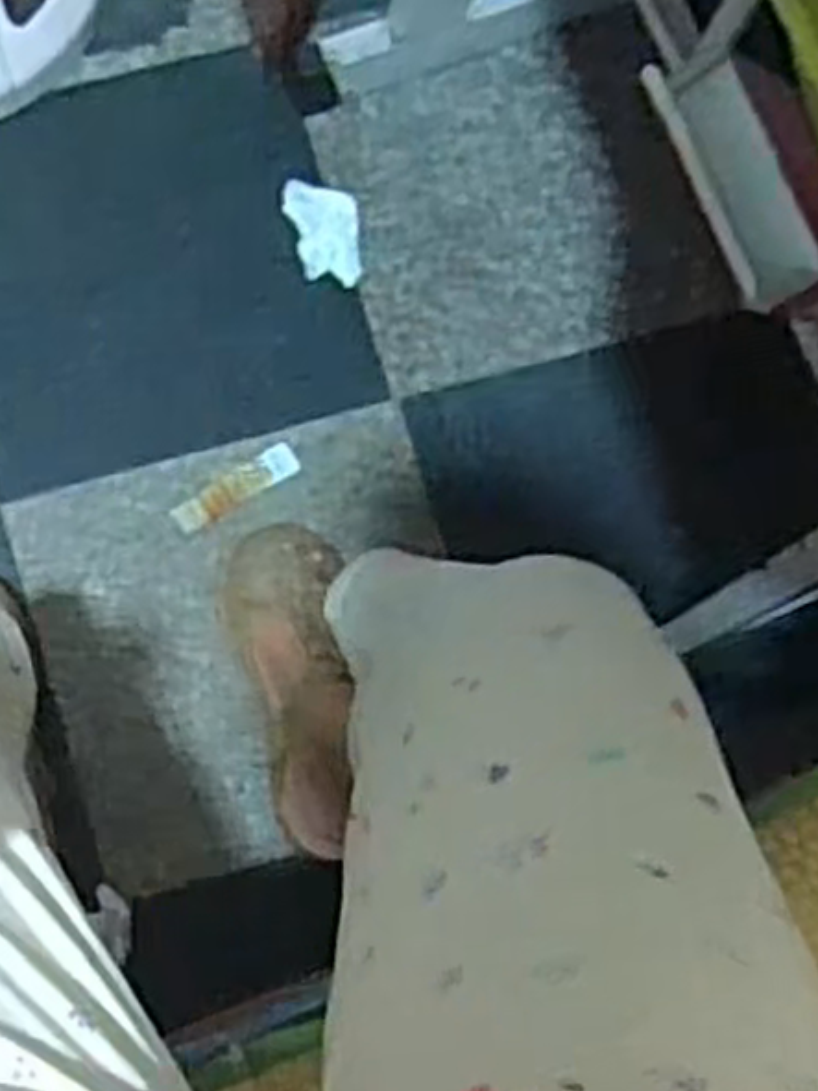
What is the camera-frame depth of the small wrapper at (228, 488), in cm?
101.7
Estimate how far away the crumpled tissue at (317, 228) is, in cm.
104.0
